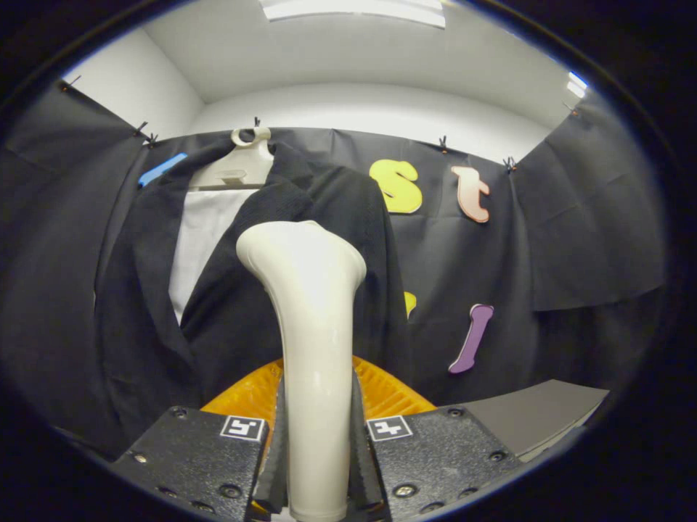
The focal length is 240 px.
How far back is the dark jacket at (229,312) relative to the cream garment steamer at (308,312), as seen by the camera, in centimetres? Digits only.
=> 9.7
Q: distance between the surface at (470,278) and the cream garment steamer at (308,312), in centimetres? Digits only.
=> 77.7
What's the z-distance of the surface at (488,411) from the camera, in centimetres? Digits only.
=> 36.8
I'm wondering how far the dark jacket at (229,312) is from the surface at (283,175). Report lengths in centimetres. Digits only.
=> 20.1
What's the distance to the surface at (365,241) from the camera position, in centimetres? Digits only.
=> 27.5
